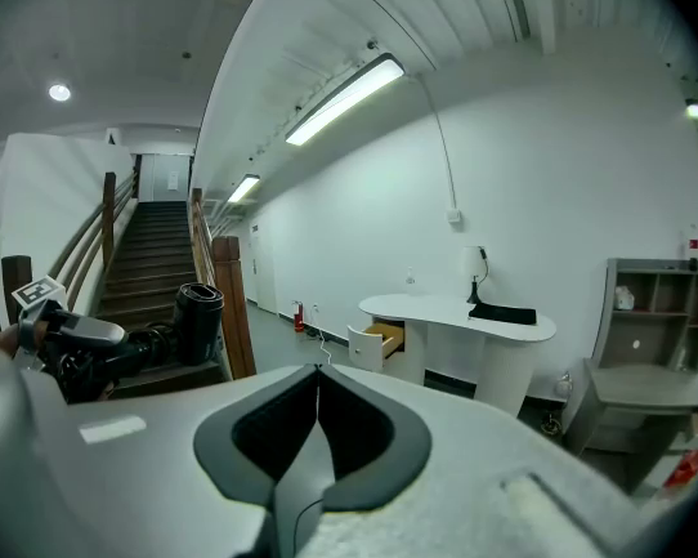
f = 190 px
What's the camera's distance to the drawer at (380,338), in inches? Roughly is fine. around 40in
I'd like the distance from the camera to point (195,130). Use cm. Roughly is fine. around 315cm
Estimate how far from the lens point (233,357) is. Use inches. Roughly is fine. around 42in
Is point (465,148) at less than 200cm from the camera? yep
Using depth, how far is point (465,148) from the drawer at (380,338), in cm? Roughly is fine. around 139cm
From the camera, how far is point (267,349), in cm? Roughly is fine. around 219cm
